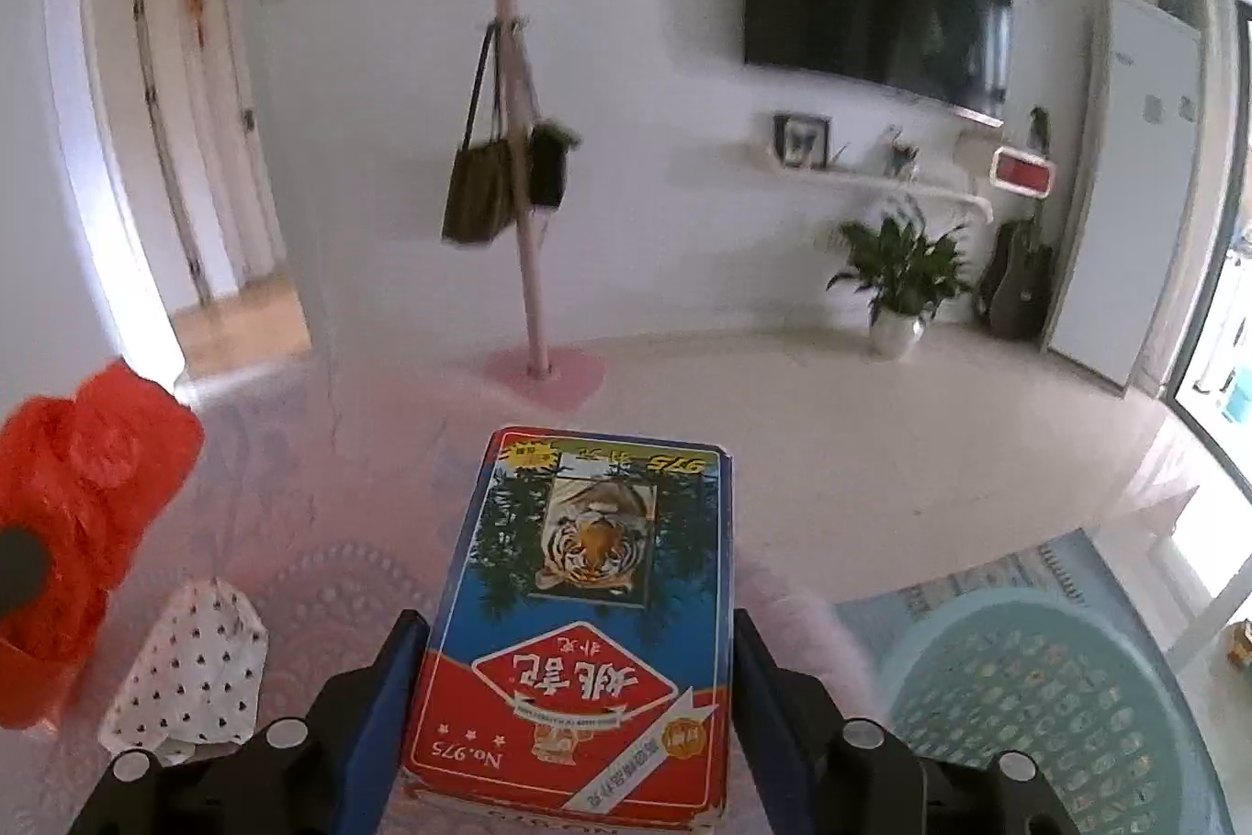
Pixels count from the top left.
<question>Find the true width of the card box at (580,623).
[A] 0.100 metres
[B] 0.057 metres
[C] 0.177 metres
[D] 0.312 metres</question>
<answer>B</answer>
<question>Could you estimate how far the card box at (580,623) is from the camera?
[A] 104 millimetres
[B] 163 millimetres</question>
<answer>A</answer>
